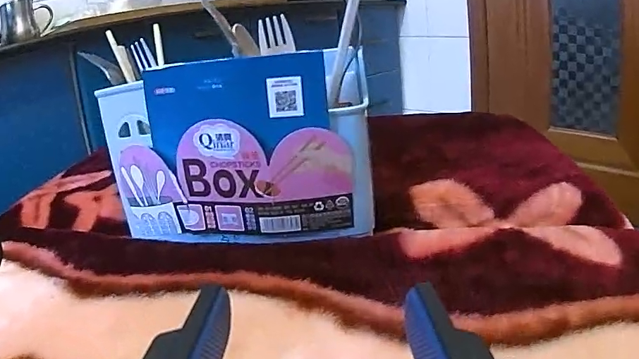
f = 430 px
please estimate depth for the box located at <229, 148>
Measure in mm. Roughly 260 mm from the viewpoint.
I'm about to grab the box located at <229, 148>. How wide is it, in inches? Probably around 4.7 in.
